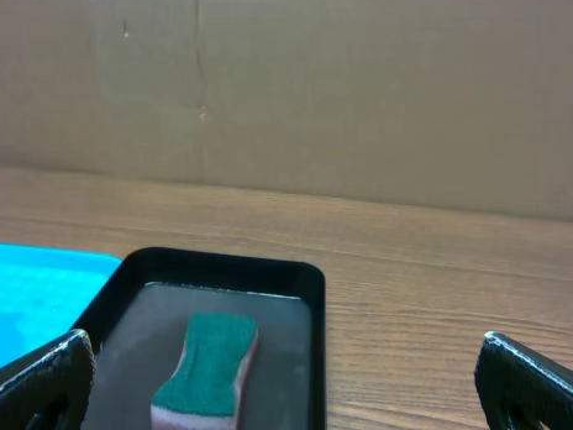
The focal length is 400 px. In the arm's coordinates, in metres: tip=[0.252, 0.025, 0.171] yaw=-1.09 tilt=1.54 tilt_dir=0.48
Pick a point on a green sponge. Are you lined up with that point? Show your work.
Green sponge: at (196, 393)
Going straight down, the gripper lands: below the picture
Error right in the picture ≈ -0.047 m
Error up in the picture ≈ 0.110 m
Picture right, in the arm's axes = (cos(yaw), sin(yaw)) = (cos(-1.09), sin(-1.09)) = (0.462, -0.887)
Picture up, in the arm's axes = (-sin(yaw), cos(yaw)) = (0.887, 0.462)
Move = error right × picture right + error up × picture up = -0.047 × (0.462, -0.887) + 0.110 × (0.887, 0.462) = (0.076, 0.093) m
Target = tip + move = (0.252, 0.025) + (0.076, 0.093) = (0.328, 0.118) m
Length of the move = √(0.076² + 0.093²) = 0.120 m
Lined up (within 0.02 m)? 0.120 ≥ 0.02, so no
